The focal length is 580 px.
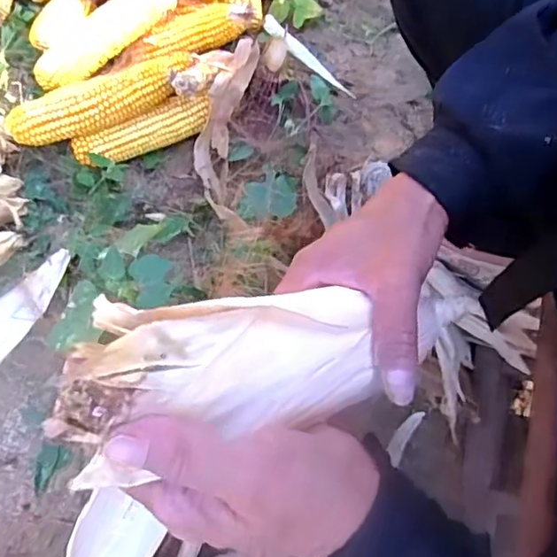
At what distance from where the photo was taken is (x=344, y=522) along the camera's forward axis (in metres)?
0.245

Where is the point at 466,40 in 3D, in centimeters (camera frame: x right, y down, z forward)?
(13.9, -17.7, 40.9)

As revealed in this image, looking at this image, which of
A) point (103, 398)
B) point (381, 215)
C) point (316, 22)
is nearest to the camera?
point (103, 398)

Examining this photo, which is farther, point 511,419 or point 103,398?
point 511,419

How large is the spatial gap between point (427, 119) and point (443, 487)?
42.2 cm

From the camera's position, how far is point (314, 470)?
9.89 inches

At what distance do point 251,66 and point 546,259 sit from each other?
0.412m

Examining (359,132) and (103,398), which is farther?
(359,132)

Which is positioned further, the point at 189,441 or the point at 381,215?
the point at 381,215

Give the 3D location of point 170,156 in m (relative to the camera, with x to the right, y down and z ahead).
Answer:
(-0.132, -0.152, 0.689)

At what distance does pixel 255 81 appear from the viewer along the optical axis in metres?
0.661

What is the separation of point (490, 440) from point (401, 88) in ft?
1.385

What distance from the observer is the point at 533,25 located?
1.033 ft

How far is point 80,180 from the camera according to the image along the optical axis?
25.13 inches

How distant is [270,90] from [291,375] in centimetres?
47.3

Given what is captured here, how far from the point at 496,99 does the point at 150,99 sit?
1.386ft

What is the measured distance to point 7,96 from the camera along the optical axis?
69.1 centimetres

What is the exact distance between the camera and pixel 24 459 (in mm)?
617

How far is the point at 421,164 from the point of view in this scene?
0.320 meters

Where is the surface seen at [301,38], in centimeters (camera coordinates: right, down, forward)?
(3.1, -31.9, 72.5)

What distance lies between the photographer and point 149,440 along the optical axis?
0.235 m

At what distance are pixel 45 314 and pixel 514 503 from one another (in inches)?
19.51

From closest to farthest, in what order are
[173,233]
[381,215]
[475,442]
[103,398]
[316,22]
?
[103,398]
[381,215]
[475,442]
[173,233]
[316,22]
